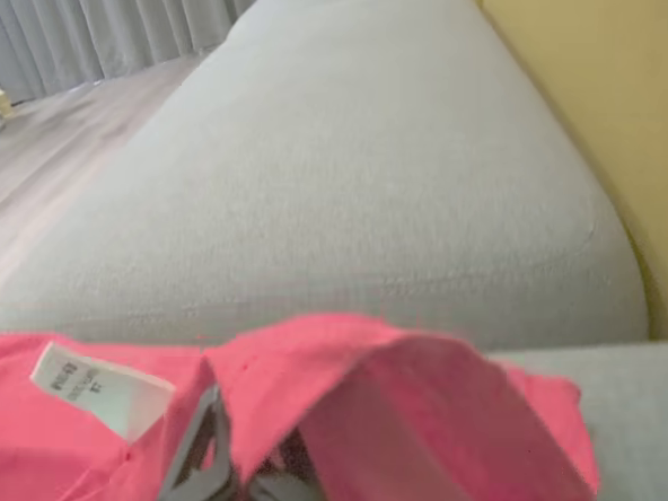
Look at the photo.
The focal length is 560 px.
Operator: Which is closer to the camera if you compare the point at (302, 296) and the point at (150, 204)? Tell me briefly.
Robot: the point at (302, 296)
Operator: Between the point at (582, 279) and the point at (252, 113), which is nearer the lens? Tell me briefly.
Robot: The point at (582, 279), by the look of it.
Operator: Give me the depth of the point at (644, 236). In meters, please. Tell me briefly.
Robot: Roughly 0.458 metres from the viewpoint.
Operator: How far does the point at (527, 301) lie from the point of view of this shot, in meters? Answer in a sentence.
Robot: The point at (527, 301) sits about 0.399 metres away.
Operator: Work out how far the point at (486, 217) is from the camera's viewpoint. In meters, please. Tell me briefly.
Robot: Approximately 0.433 metres.
